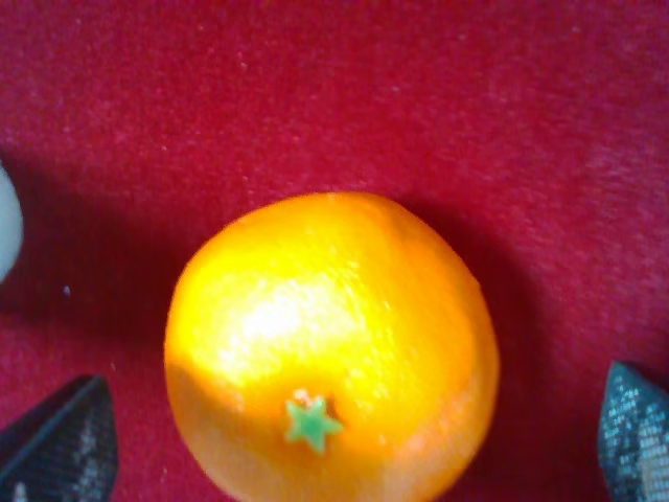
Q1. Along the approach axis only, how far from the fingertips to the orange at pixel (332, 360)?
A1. 5 millimetres.

